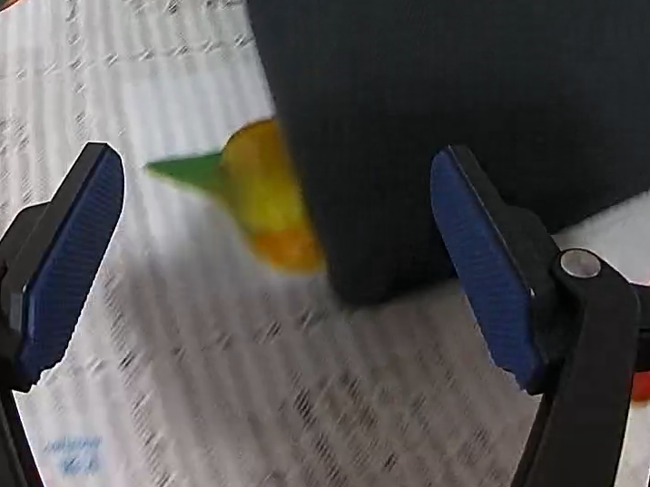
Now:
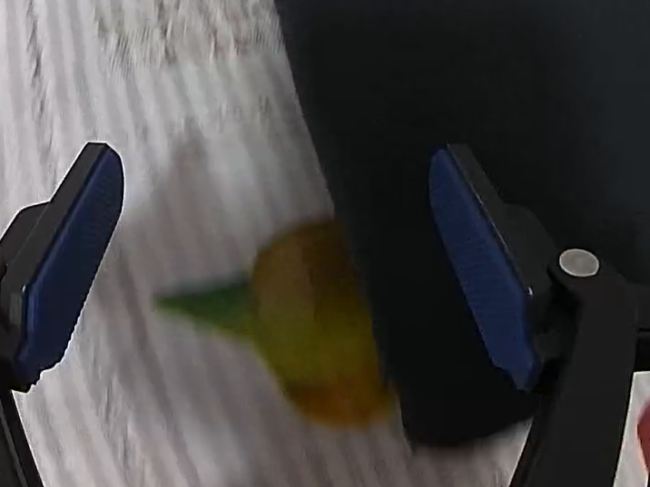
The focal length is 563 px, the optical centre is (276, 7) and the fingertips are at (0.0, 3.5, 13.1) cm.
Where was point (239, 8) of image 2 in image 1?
out of view
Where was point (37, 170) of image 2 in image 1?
[68, 74]
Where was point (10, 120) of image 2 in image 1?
[50, 43]
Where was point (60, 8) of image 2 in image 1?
out of view
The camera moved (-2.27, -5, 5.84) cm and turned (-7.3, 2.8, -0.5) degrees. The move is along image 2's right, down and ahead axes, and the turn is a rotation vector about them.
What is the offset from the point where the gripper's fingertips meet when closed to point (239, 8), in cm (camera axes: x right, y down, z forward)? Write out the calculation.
Match in image 1: out of view, so can't triangulate
Estimated depth ~ 20.7 cm
Right of the camera = (x - centre x) * depth / focal length = (239 - 276) * 20.7 / 563 = -1.4 cm
Down from the camera = (y - centre y) * depth / focal length = (8 - 7) * 20.7 / 563 = 0.0 cm
From the fingertips = (right, down, depth) - fingertips = (-1.4, 0.0, 20.7) - (0.0, 3.5, 13.1) = (-1.4, -3.5, 7.6) cm
Is that point where the fingertips would close? no
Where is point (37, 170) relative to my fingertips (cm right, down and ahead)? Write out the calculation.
Match in image 1: (68, 74)
Lens distortion: too large to triangulate
Estimated depth ~ 15.4 cm
Right of the camera ~ -7.2 cm
Down from the camera ~ 4.9 cm
From the fingertips = (right, down, depth) - fingertips = (-7.2, 4.9, 15.4) - (0.0, 3.5, 13.1) = (-7.2, 1.4, 2.3) cm
Is that point where the fingertips would close? no
